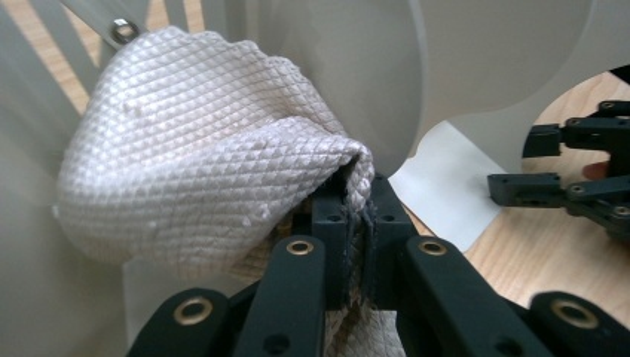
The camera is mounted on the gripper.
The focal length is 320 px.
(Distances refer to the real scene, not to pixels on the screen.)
[INFO] point-to-point distance pixel (547, 286)–pixel (445, 213): 0.08m.
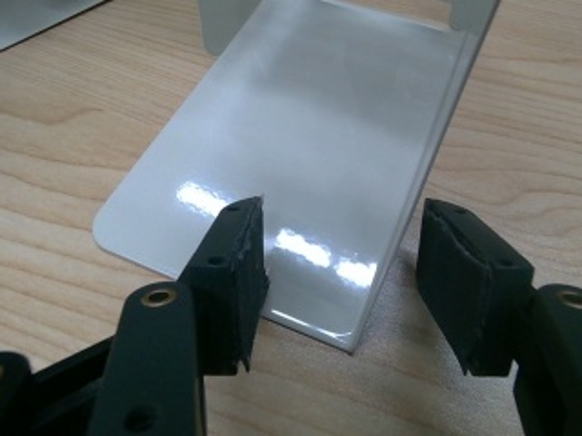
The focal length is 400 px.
[INFO] point-to-point distance pixel (8, 55)–pixel (153, 166): 0.09m.
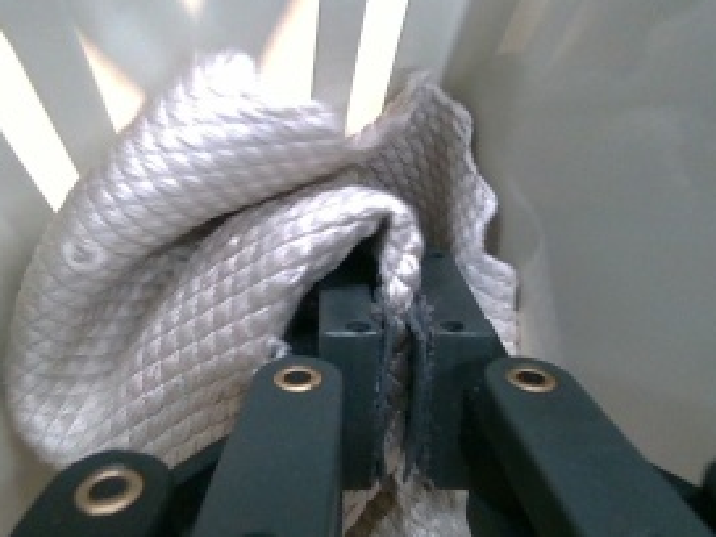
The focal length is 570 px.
[INFO] point-to-point distance pixel (438, 401)–pixel (98, 464): 0.05m.
